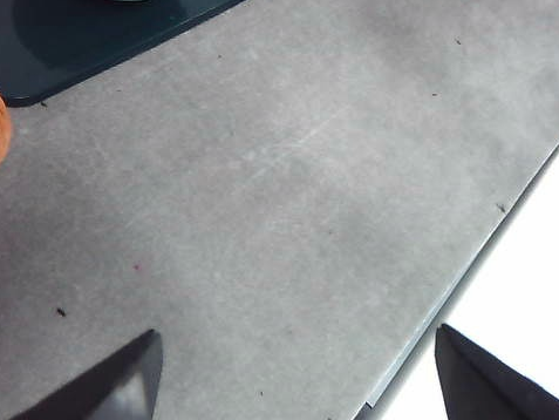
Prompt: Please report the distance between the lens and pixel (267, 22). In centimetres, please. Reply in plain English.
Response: The distance between the lens and pixel (267, 22) is 40.0 centimetres.

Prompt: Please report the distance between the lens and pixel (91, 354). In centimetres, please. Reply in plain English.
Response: The distance between the lens and pixel (91, 354) is 27.1 centimetres.

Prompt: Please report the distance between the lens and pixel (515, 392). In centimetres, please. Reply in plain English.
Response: The distance between the lens and pixel (515, 392) is 8.8 centimetres.

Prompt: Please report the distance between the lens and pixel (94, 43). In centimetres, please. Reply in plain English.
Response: The distance between the lens and pixel (94, 43) is 33.7 centimetres.

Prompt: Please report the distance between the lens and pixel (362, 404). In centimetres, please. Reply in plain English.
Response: The distance between the lens and pixel (362, 404) is 31.1 centimetres.

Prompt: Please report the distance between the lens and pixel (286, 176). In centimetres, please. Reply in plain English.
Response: The distance between the lens and pixel (286, 176) is 35.3 centimetres.

